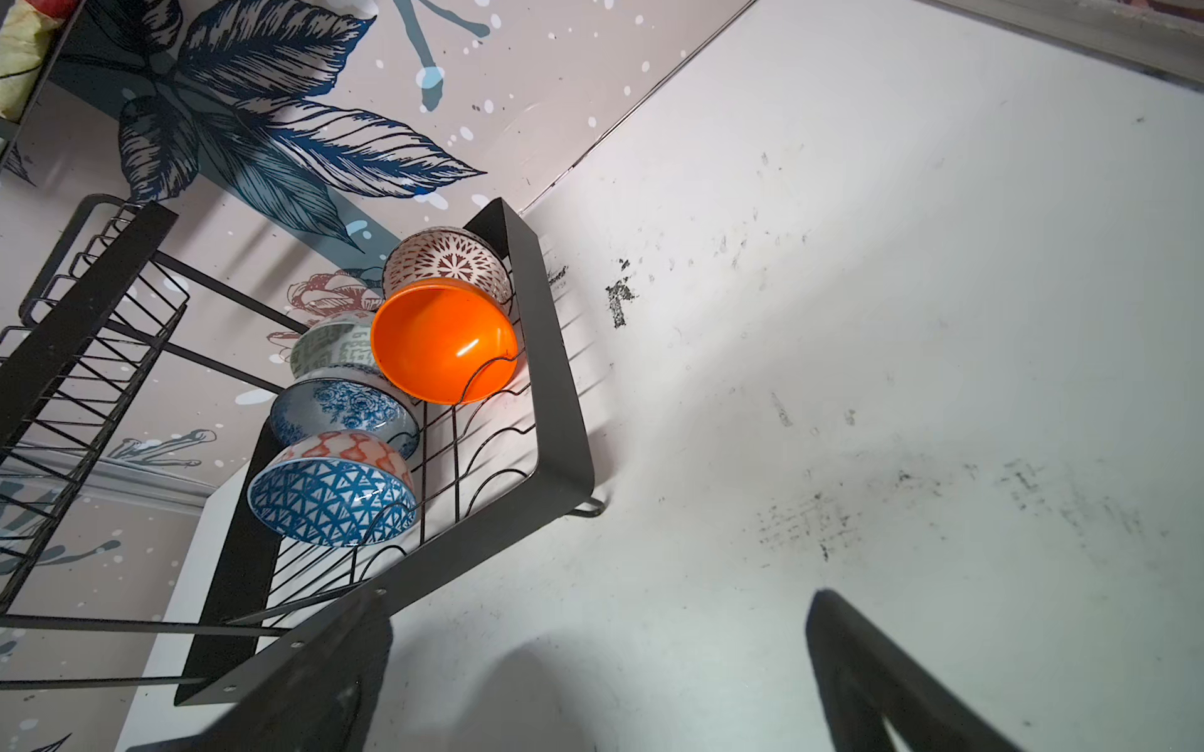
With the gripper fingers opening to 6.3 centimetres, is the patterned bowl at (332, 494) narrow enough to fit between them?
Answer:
No.
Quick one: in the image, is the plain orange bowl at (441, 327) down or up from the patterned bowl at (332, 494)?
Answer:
up
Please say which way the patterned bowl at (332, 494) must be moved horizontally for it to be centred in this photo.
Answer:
right
